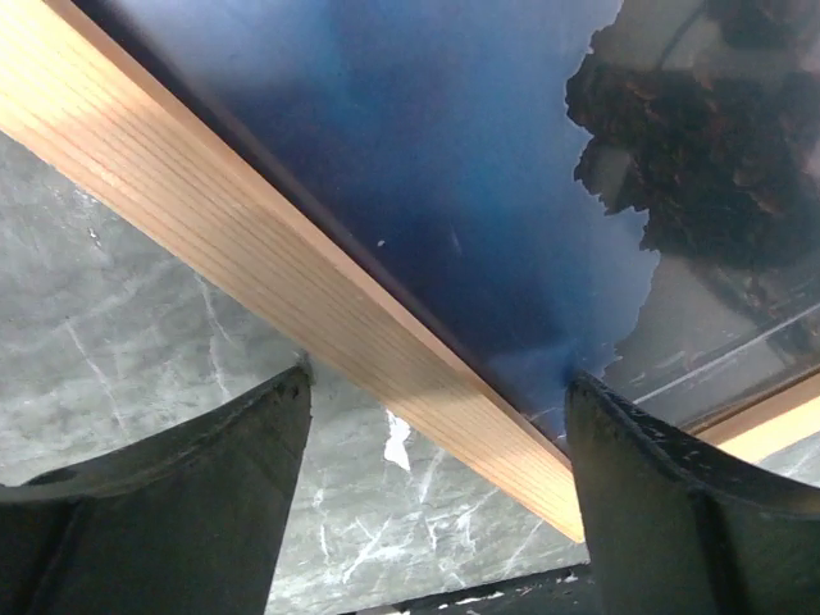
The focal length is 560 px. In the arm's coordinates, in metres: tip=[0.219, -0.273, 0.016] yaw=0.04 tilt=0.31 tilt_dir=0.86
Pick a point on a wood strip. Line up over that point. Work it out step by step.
Wood strip: at (17, 54)
Going straight down, the gripper lands at: (435, 375)
Gap right in the picture ≈ -0.064 m
Gap up in the picture ≈ 0.086 m
Picture right, in the arm's axes = (cos(yaw), sin(yaw)) = (cos(0.04), sin(0.04)) = (0.999, 0.040)
Picture up, in the arm's axes = (-sin(yaw), cos(yaw)) = (-0.040, 0.999)
Move = gap right × picture right + gap up × picture up = -0.064 × (0.999, 0.040) + 0.086 × (-0.040, 0.999) = (-0.067, 0.083) m
New position = tip + move = (0.219, -0.273) + (-0.067, 0.083) = (0.152, -0.190) m
Length of the move = √((-0.067)² + 0.083²) = 0.107 m
Already lined up (within 0.02 m)? 0.107 ≥ 0.02, so no
